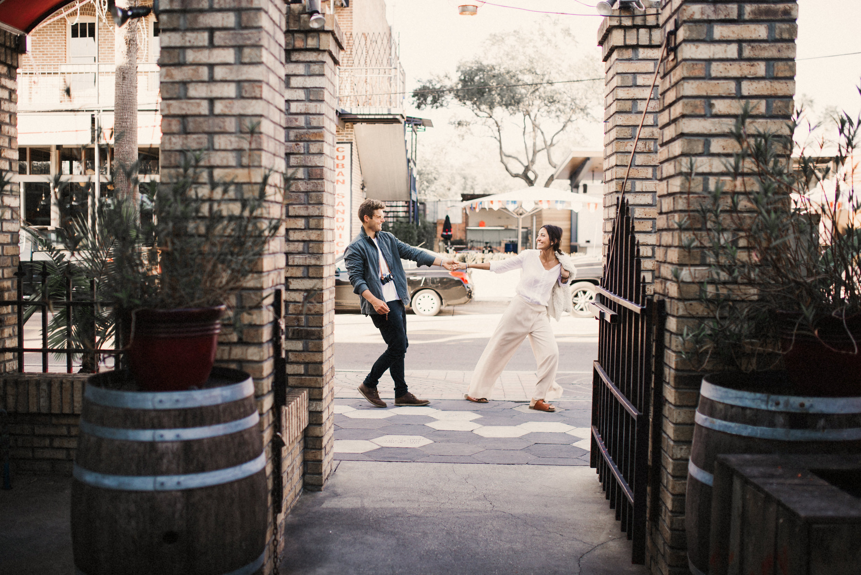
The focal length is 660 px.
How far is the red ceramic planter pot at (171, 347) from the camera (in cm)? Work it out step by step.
Edge pixels: (129, 348), (216, 347)
Actual size ≈ 30.3 cm
Apparent size = √((216 − 129)² + (348 − 347)²) = 87 px
Depth = focal length × actual size / apparent size = 660 × 30.3 / 87 = 229.9 cm
